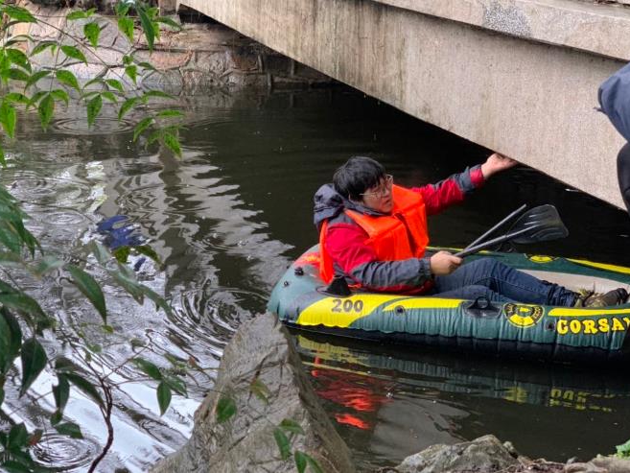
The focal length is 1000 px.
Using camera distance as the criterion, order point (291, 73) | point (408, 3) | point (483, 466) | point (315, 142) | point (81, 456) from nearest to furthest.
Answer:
point (483, 466) < point (81, 456) < point (408, 3) < point (315, 142) < point (291, 73)

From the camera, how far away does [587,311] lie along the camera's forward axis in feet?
17.5

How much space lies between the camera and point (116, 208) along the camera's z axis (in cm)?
809

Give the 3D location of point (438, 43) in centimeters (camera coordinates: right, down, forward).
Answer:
(82, -128, 660)

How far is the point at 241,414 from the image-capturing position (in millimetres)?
3332

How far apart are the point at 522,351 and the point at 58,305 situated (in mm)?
2761

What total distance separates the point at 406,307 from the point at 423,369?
0.36 meters

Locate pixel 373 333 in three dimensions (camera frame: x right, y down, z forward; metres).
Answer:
(0.33, 0.55, 5.68)

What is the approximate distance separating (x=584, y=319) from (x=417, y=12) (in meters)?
2.58

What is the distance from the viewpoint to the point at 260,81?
14204mm

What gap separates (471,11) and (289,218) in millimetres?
2641

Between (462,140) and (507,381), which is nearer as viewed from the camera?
(507,381)

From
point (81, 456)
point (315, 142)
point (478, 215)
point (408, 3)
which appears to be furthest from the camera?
point (315, 142)

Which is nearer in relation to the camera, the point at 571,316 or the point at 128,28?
the point at 128,28

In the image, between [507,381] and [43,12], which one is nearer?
[507,381]

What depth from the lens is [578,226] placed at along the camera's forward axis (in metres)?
7.98

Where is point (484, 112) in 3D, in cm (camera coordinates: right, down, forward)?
(105, -77, 619)

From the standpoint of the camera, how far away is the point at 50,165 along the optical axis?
9.54 m

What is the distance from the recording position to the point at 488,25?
584 centimetres

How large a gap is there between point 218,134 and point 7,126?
866 centimetres

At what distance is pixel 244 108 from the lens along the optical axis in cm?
1266

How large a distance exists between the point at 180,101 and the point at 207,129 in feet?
6.85

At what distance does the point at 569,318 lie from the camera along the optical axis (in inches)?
210
